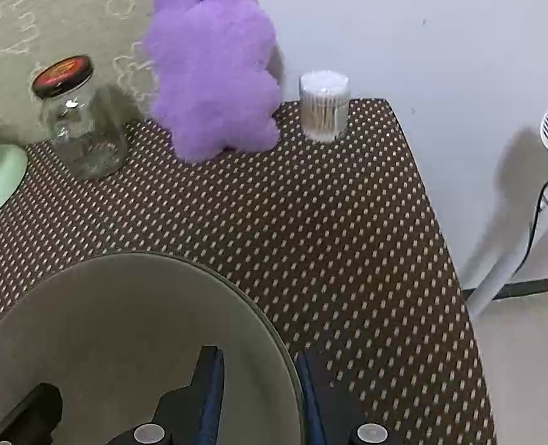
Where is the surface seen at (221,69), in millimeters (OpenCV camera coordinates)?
(-51, -155, 370)

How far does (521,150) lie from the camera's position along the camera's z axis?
597 mm

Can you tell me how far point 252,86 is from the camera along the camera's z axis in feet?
1.260

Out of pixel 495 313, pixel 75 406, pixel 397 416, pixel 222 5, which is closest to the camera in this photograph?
pixel 75 406

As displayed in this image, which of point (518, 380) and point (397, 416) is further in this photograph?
point (518, 380)

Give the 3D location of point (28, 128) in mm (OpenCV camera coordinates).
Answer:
(-370, -154, 500)

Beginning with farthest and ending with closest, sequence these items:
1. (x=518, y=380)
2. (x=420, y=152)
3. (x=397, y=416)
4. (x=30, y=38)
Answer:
(x=518, y=380) > (x=420, y=152) > (x=30, y=38) > (x=397, y=416)

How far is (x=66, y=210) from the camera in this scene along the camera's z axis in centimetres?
40.7

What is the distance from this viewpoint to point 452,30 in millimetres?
437

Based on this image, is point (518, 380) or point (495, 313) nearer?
point (518, 380)

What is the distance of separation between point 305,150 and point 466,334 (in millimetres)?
262

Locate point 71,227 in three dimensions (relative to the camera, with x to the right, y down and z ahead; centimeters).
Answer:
(-22.2, 0.2, 39.0)

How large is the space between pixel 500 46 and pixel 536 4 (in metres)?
0.092

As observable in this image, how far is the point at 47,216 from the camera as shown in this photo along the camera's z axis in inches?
15.96

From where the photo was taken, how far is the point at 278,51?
1.521 ft

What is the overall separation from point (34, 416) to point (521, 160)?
0.771m

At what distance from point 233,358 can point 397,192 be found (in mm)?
322

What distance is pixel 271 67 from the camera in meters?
0.480

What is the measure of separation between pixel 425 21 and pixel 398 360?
16.11 inches

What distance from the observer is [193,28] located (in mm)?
356

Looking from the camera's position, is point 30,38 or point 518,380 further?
point 518,380

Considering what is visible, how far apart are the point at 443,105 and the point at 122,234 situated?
47.8 centimetres

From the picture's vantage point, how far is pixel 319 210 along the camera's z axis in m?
0.380
